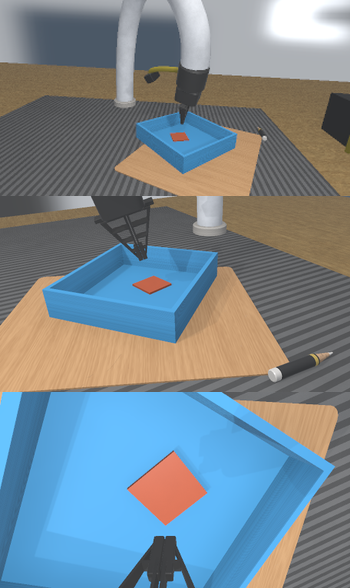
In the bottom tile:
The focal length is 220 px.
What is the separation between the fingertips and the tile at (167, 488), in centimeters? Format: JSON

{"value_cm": 5.3}

